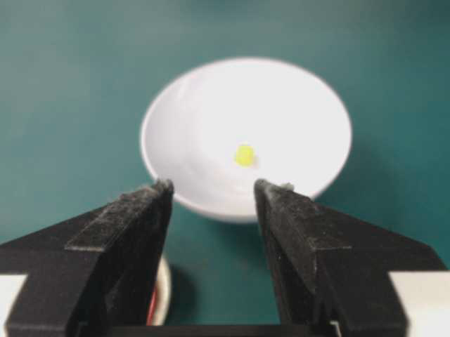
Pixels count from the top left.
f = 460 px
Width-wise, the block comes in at 0.017m.
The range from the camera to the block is 0.376m.
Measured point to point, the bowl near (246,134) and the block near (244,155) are 0.031m apart.
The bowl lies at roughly 0.400m from the camera.
